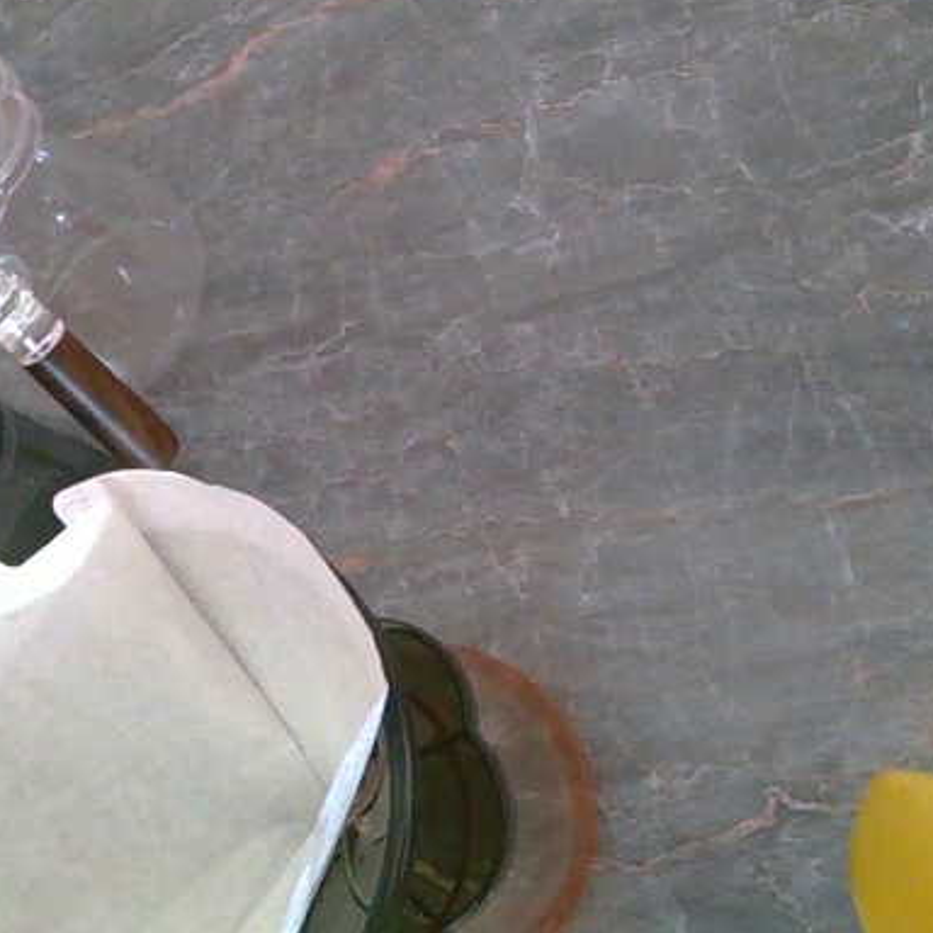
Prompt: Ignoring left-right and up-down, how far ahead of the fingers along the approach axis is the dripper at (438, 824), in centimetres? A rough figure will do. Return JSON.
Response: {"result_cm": 9}

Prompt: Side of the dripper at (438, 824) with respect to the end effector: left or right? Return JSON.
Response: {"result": "right"}

